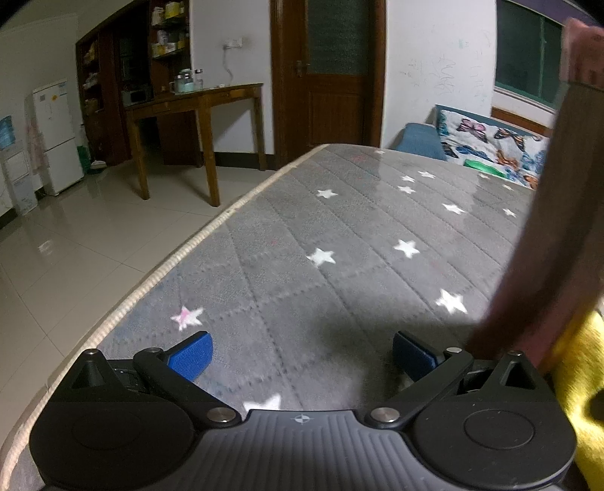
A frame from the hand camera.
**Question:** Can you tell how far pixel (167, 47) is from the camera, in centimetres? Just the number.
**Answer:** 228.7

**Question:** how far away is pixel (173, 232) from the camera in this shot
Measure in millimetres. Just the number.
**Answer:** 1791

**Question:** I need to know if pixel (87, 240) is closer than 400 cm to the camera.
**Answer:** yes

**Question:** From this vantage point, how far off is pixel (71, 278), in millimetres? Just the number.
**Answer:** 1383

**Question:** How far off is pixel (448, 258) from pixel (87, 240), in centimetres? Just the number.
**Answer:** 239.7

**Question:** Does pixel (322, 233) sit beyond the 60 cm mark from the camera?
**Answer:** no

